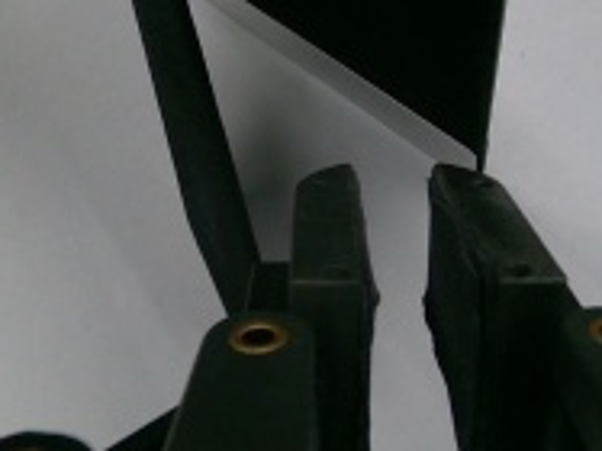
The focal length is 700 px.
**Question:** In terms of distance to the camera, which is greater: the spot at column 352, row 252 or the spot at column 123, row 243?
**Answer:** spot at column 123, row 243

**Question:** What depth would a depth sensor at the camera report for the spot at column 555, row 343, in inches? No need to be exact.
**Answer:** 3

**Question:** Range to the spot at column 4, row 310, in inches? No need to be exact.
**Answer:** 8

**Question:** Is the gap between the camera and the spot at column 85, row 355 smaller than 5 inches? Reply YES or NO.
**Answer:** NO

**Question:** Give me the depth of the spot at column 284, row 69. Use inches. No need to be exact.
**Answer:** 9

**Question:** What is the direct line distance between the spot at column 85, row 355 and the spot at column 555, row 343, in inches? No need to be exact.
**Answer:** 6

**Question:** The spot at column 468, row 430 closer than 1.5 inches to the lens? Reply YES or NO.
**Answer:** NO

